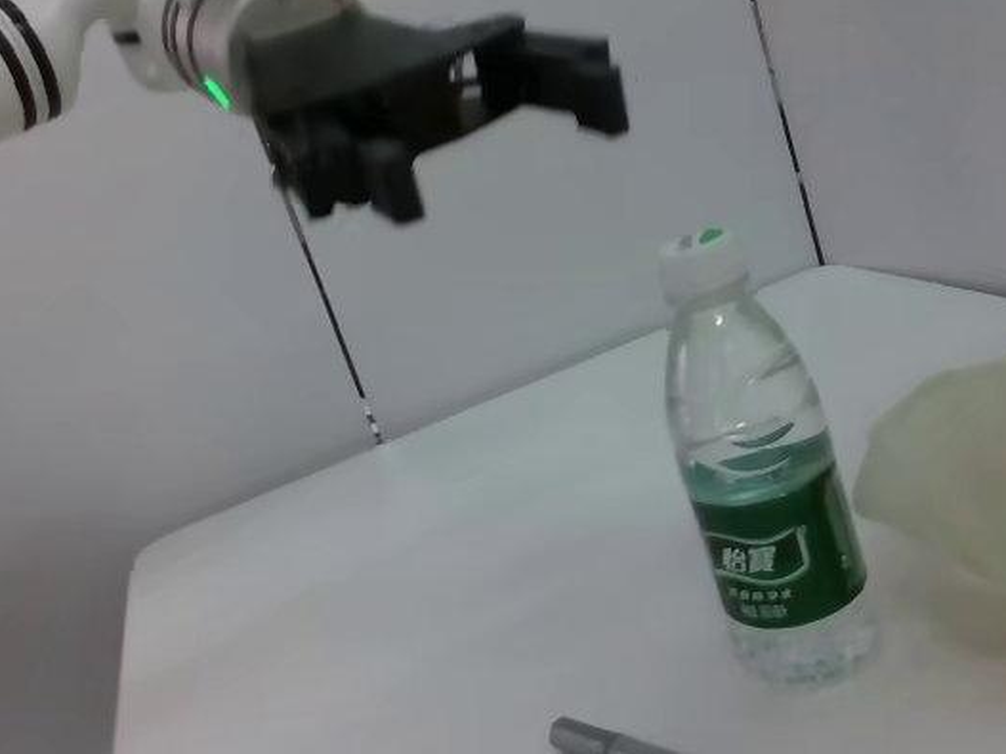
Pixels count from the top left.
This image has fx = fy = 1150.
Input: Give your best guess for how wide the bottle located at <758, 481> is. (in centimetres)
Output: I'd say 5.8 cm.
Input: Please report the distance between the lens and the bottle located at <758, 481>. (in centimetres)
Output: I'd say 42.6 cm.
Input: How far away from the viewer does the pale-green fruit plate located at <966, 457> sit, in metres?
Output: 0.522 m or so.
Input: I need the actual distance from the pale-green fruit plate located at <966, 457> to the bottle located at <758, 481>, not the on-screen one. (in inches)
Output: It comes to 5.7 in.
